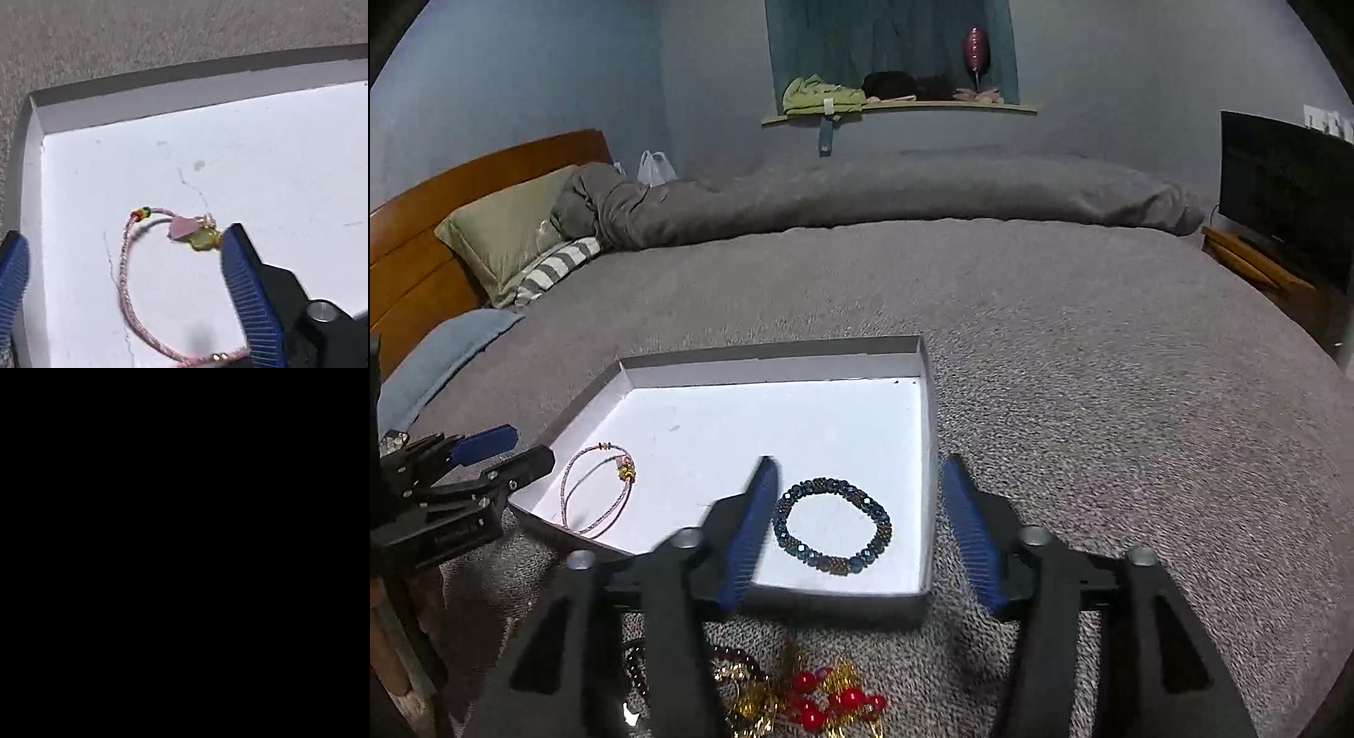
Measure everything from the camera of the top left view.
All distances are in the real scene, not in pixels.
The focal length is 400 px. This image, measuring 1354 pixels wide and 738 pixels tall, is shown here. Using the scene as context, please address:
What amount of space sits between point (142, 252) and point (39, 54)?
0.783ft

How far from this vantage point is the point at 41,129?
0.820 feet

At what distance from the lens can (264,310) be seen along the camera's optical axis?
0.09 m

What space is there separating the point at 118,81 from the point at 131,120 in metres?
0.03

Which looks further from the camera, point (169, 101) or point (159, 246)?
point (169, 101)

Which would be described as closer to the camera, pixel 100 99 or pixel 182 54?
pixel 100 99

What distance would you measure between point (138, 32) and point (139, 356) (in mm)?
311

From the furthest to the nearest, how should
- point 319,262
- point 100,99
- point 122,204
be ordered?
point 100,99 → point 122,204 → point 319,262

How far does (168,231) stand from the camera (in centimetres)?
20.2

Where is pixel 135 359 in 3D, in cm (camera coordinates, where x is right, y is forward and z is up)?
(-1.8, 15.3, -7.4)

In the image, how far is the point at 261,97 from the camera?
0.29 meters

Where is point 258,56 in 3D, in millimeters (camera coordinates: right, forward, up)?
(55, 271, 89)

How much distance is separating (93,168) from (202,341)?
12.6cm

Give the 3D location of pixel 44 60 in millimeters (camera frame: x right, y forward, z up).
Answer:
(-124, 328, 110)

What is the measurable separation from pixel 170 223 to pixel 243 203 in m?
0.04

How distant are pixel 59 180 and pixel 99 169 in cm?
2.6

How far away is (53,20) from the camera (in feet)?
1.29

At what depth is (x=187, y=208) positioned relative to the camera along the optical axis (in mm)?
216

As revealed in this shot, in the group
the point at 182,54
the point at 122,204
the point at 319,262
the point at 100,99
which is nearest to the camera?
the point at 319,262

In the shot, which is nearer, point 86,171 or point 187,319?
point 187,319

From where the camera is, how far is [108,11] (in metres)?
0.41

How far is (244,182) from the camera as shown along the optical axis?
0.755 feet

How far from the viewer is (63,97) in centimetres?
24.5
